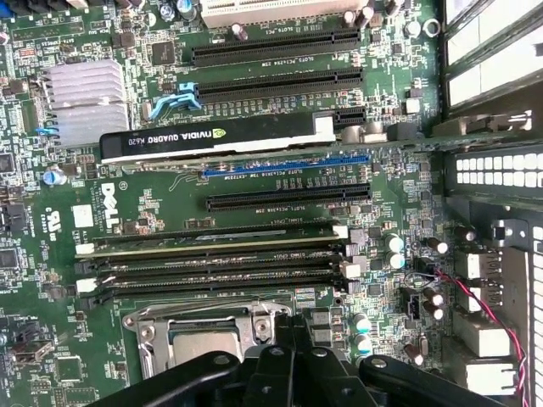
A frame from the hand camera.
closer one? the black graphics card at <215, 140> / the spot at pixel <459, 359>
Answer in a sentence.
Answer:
The black graphics card at <215, 140> is closest.
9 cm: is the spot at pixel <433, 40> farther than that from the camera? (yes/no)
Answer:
Yes.
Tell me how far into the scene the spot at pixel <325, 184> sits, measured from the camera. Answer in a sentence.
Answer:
That's 19.4 cm.
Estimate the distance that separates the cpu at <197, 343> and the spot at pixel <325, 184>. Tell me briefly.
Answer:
Somewhere around 12.1 cm.
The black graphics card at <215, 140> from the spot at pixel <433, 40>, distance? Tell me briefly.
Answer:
Estimated: 14.2 cm.
